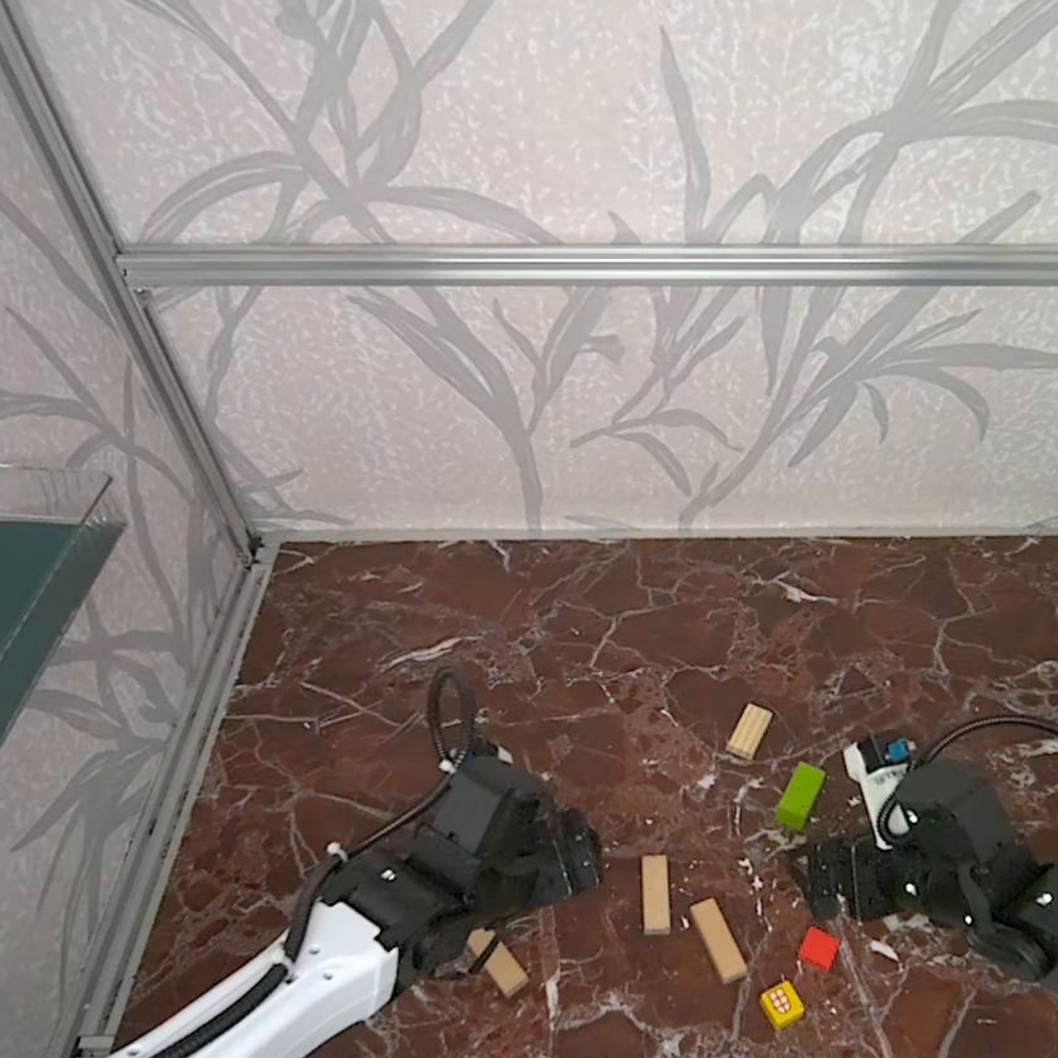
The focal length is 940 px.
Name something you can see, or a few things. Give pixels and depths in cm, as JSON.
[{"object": "grooved wood block", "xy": [755, 719], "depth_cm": 104.6}, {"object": "green block", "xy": [800, 791], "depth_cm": 97.8}, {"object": "yellow dice cube", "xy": [783, 1004], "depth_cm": 84.0}, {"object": "red cube", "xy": [819, 948], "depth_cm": 88.7}]
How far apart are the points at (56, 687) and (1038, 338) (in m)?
1.10
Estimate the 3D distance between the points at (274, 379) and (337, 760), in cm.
45.2
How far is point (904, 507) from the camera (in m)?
1.27
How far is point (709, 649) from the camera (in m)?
1.13
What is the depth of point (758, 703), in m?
1.07
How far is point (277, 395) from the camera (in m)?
1.11
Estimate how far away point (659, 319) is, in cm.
104.9
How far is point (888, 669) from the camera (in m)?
1.11
